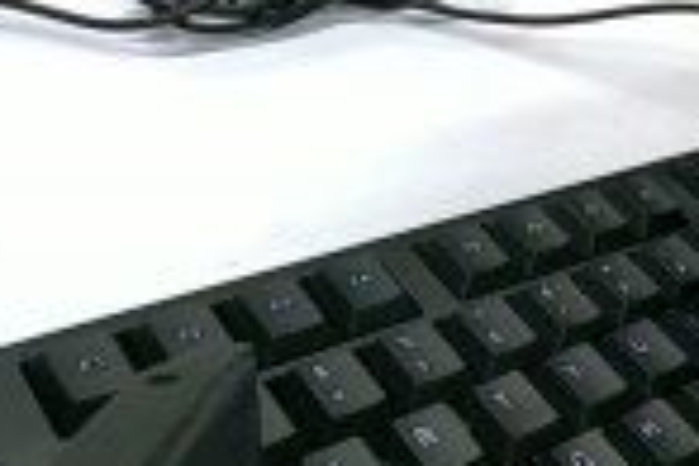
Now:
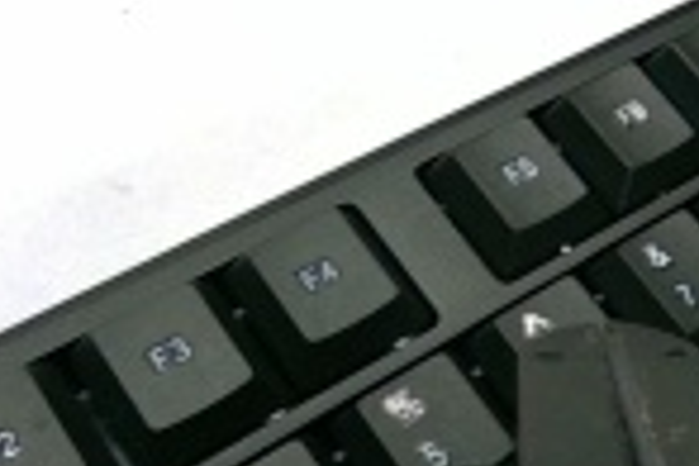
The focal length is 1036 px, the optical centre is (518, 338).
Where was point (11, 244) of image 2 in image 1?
[168, 285]
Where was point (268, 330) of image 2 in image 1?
[331, 306]
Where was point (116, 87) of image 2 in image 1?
[229, 216]
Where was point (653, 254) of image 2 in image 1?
[545, 291]
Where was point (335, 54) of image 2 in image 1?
[359, 211]
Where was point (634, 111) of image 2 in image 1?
[537, 227]
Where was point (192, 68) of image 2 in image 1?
[274, 210]
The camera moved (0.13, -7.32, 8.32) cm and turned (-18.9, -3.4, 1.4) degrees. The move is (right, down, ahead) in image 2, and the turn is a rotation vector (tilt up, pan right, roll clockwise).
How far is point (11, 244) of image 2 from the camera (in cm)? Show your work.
In image 1: (168, 285)
Lens distortion: small
Without the rotation = (168, 285) rotated by (18.9, 3.4, -1.4) degrees = (207, -64)
Parallax in y = -64 - 244 = -308 px
Pixels from centre = -64 - 338 = -402 px
Depth = (focal length × move down - pixels from centre × move ahead) / parallax = (1036 × (-7.32) - (-402) × 8.32) / (-308) = (-7583.52 - (-3344.64)) / (-308) = -4238.88 / (-308) = 13.8 cm
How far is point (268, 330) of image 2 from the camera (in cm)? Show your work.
In image 1: (331, 306)
Lens distortion: small
Without the rotation = (331, 306) rotated by (18.9, 3.4, -1.4) degrees = (379, -47)
Parallax in y = -47 - 330 = -377 px
Pixels from centre = -47 - 338 = -385 px
Depth = (focal length × move down - pixels from centre × move ahead) / parallax = (1036 × (-7.32) - (-385) × 8.32) / (-377) = (-7583.52 - (-3203.2)) / (-377) = -4380.32 / (-377) = 11.6 cm
